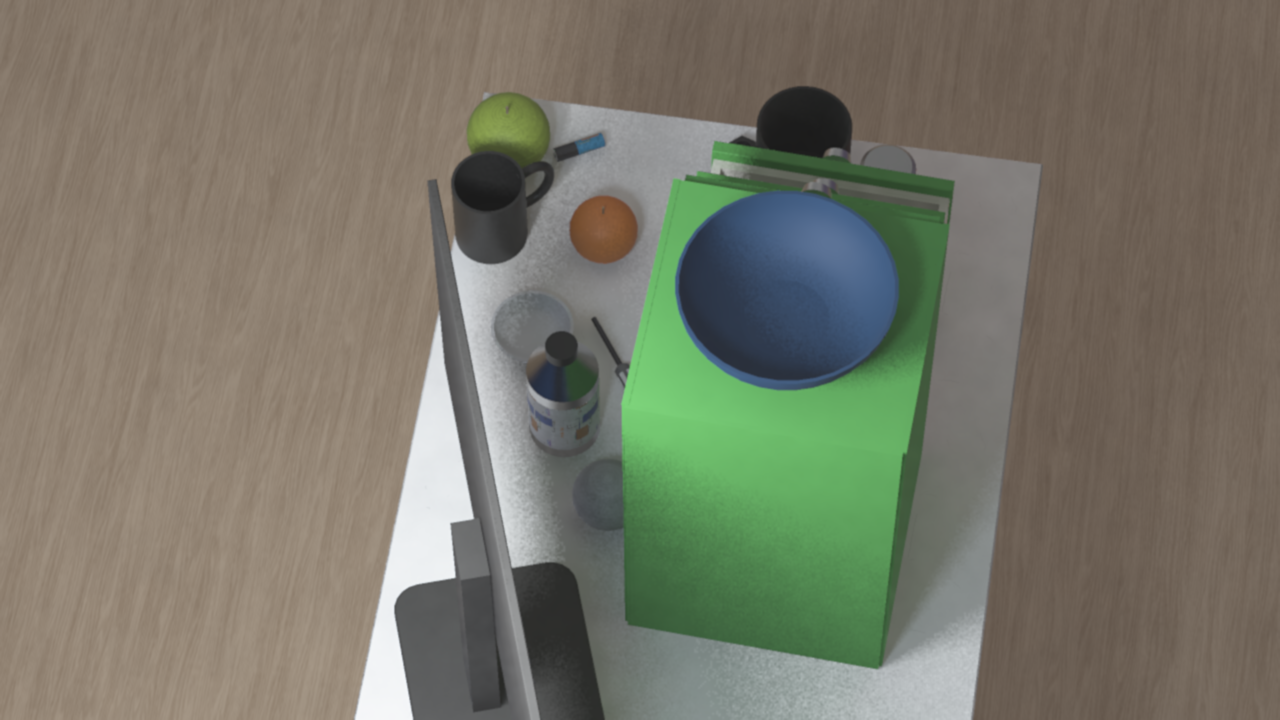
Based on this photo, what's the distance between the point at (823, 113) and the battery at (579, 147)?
24 centimetres.

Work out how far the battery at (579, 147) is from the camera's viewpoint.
394 centimetres.

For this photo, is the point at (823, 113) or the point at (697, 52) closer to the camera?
The point at (823, 113).

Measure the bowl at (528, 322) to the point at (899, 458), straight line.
63 centimetres.

